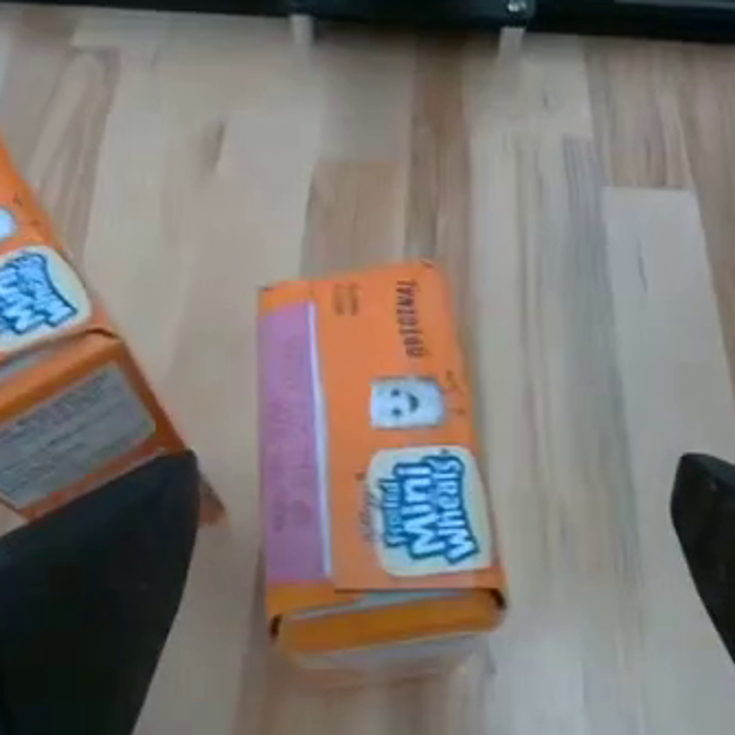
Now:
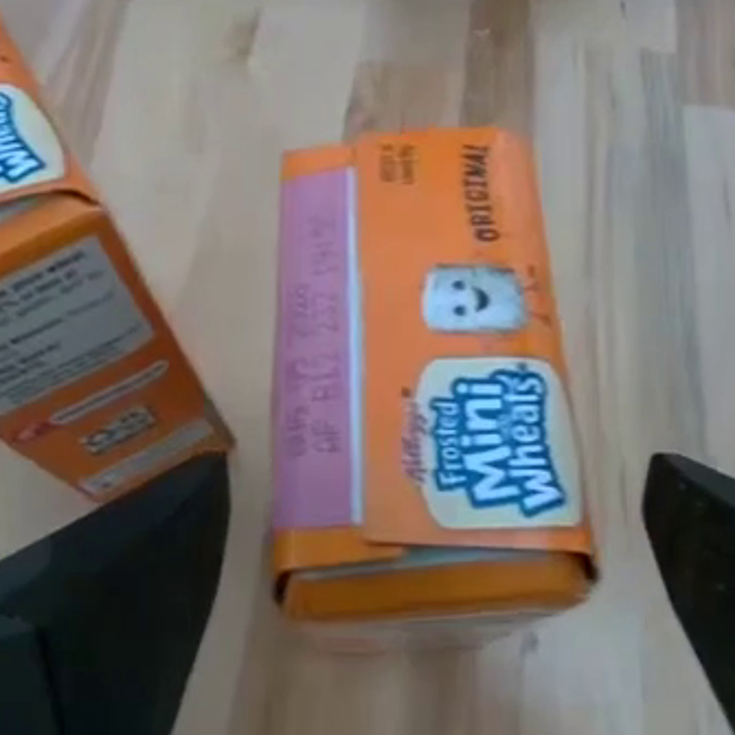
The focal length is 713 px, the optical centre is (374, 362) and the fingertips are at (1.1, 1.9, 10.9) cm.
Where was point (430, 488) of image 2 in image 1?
[380, 547]
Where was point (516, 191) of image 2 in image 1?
[438, 317]
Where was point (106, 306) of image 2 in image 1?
[121, 410]
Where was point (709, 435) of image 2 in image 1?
[634, 474]
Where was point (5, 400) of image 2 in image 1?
[39, 490]
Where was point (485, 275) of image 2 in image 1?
[415, 383]
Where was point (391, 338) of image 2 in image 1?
[347, 436]
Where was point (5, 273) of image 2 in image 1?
[47, 395]
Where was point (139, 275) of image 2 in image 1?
[146, 383]
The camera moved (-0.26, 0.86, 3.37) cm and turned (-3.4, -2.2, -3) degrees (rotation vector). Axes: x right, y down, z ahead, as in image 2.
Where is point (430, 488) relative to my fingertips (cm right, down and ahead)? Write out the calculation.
Match in image 1: (380, 547)
Lens distortion: small
With the camera's turn undone = (380, 547) rotated by (3.4, 2.2, 3) degrees = (399, 503)
Disparity in x = 399 − 430 = -31 px
Pixels from centre = 399 − 374 = 25 px
Depth = (focal length × move right − pixels from centre × move ahead) / disparity = (713 × (-0.26) − 25 × 3.37) / (-31) = (-185.38 − 84.25) / (-31) = -269.63 / (-31) = 8.7 cm
Right of the camera = (x − centre x) × depth / focal length = (430 − 374) × 8.7 / 713 = 0.7 cm
Down from the camera = (y − centre y) × depth / focal length = (488 − 362) × 8.7 / 713 = 1.5 cm
From the fingertips = (right, down, depth) − fingertips = (0.7, 1.5, 8.7) − (1.1, 1.9, 10.9) = (-0.4, -0.4, -2.2) cm
Between the fingers? maybe
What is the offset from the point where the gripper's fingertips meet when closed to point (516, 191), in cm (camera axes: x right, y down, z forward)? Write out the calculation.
Match in image 1: (438, 317)
Lens distortion: small
With the camera's turn undone = (438, 317) rotated by (3.4, 2.2, 3) degrees = (470, 278)
Disparity in y = 278 − 191 = 87 px
Pixels from centre = 278 − 362 = -84 px
Depth = (focal length × move down − pixels from centre × move ahead) / disparity = (713 × 0.86 − (-84) × 3.37) / 87 = (613.18 − (-283.08)) / 87 = 896.26 / 87 = 10.3 cm
Right of the camera = (x − centre x) × depth / focal length = (516 − 374) × 10.3 / 713 = 2.1 cm
Down from the camera = (y − centre y) × depth / focal length = (191 − 362) × 10.3 / 713 = -2.5 cm
From the fingertips = (right, down, depth) − fingertips = (2.1, -2.5, 10.3) − (1.1, 1.9, 10.9) = (1.0, -4.4, -0.6) cm
Between the fingers? no
